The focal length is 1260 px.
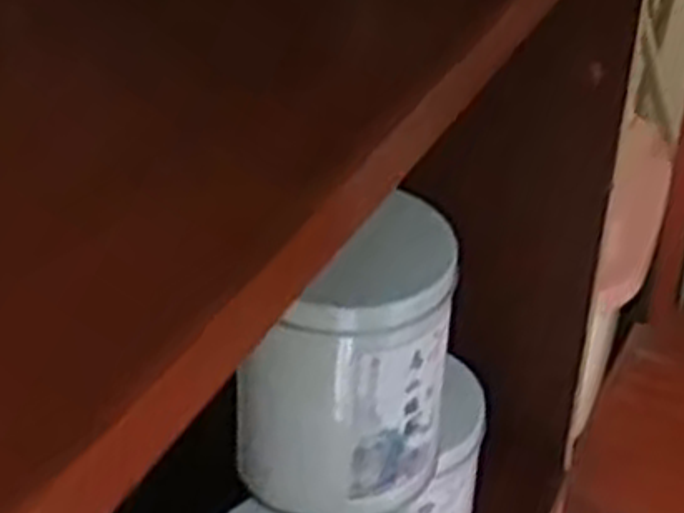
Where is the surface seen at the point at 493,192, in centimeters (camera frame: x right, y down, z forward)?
(8.5, -3.6, 70.7)

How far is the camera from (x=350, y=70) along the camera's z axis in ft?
2.797

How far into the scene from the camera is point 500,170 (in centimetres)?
69.1

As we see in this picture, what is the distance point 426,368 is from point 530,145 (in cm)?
17.1

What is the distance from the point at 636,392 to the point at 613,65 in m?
0.346

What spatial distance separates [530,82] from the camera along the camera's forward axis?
2.048 feet

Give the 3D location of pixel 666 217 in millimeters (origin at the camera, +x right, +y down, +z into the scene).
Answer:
(239, -29, 916)

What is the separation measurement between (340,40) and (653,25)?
30.56 inches

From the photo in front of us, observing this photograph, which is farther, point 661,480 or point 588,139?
point 661,480

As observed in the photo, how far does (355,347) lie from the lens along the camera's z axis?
53.2cm

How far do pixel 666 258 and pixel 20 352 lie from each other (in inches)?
21.90

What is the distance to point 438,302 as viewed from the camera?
545 mm

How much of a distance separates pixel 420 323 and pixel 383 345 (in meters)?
0.019

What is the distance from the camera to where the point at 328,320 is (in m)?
0.528

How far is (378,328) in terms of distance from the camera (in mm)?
530

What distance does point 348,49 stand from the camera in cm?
82.8

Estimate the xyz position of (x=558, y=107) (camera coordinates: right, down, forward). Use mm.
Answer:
(112, -77, 646)

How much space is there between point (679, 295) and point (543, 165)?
1.050 ft

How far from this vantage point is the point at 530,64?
61.1 cm
